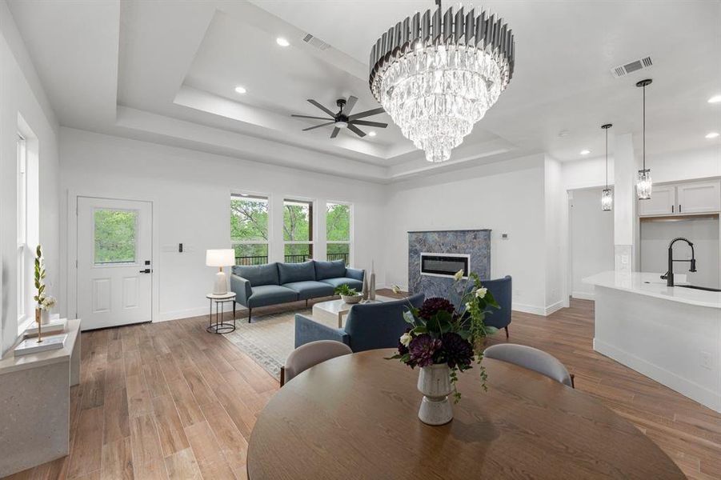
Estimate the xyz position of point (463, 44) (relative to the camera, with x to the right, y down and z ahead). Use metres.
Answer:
(0.52, -0.99, 1.59)

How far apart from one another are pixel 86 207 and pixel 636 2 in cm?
628

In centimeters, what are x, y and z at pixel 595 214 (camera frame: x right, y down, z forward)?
(510, -56, 681)

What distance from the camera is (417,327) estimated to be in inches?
41.2

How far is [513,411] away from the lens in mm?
1146

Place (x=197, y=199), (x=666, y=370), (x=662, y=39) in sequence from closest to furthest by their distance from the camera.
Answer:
(x=662, y=39)
(x=666, y=370)
(x=197, y=199)

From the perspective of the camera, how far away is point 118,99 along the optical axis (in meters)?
3.98

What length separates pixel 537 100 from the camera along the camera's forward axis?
11.6 feet

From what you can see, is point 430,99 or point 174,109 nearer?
point 430,99

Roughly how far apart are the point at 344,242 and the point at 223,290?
3508 mm

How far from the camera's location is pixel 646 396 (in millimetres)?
2717

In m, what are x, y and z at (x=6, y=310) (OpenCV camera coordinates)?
(-2.36, 0.47, 2.09)

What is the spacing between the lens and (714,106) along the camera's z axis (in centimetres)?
359

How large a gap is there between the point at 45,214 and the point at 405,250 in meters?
6.42

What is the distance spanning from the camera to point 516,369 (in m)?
1.54

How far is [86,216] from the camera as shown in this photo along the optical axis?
4.44 metres

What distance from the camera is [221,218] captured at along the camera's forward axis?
561 centimetres

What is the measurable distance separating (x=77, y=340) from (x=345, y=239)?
5408 millimetres

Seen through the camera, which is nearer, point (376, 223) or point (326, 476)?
point (326, 476)

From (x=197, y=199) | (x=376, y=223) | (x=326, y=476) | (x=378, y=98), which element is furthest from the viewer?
(x=376, y=223)

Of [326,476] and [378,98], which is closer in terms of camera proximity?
[326,476]

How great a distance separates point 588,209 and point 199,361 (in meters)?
7.89

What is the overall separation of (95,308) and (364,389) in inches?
194
